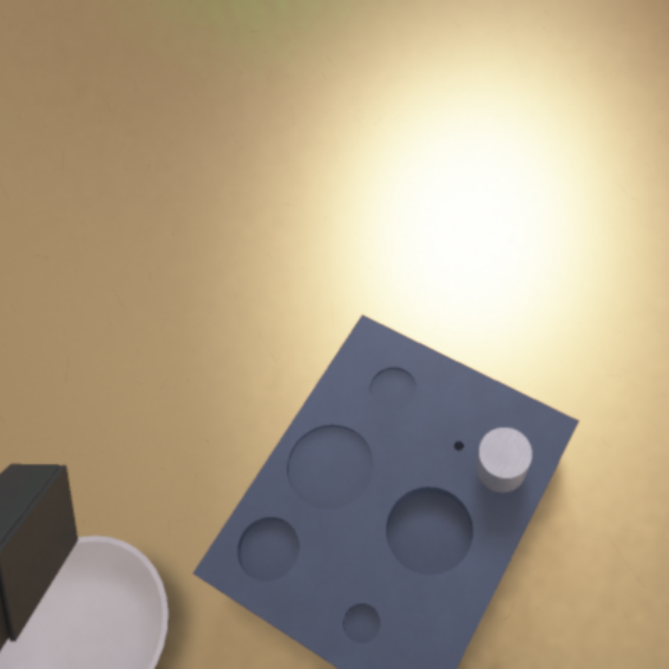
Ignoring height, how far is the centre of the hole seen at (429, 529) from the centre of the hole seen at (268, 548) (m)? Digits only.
0.08
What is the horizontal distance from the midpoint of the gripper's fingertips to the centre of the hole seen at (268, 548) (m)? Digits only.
0.10
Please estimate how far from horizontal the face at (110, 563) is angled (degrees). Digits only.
40
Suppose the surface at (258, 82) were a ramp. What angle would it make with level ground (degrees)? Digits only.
0
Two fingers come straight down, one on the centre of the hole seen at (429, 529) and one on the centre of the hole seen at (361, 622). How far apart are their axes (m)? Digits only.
0.06
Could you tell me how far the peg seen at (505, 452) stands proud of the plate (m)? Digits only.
0.03
